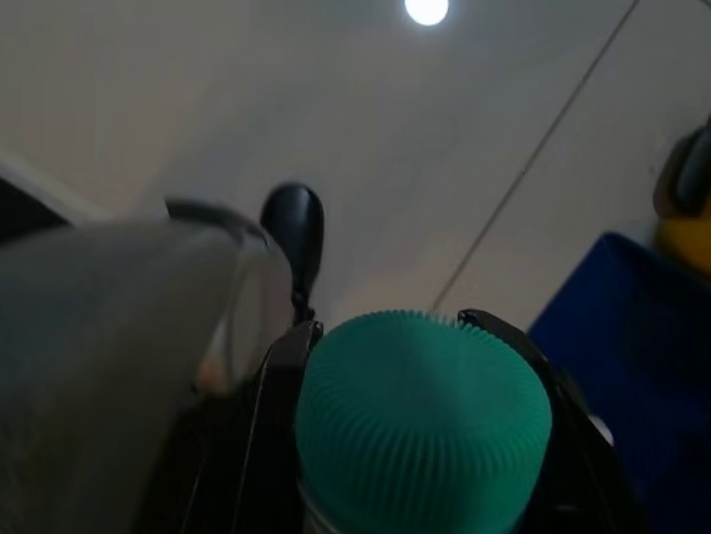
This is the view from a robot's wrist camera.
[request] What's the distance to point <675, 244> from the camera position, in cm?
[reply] approx. 62.9 cm
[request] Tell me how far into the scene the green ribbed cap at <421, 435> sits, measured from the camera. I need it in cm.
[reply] approx. 6.3 cm
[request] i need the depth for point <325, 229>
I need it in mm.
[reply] approx. 640 mm
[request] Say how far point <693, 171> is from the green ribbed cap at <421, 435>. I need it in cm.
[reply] approx. 66.8 cm
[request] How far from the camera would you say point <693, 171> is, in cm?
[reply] approx. 61.8 cm
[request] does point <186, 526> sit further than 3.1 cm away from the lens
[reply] yes
